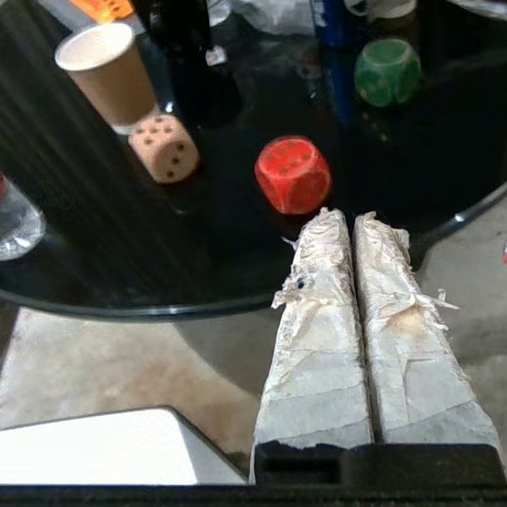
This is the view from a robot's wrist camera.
Q1. is the dark green die at (388, 64) thinner than 16 cm across
(A) Yes (B) No
A1. A

Q2. How far from the camera would you say the red die at (291, 164) is?
(A) 5 cm (B) 38 cm (C) 9 cm (D) 19 cm
A2. B

Q3. Ignore everything else; how wide is the beige die at (163, 145)?
(A) 5 cm (B) 10 cm (C) 40 cm (D) 20 cm
A3. A

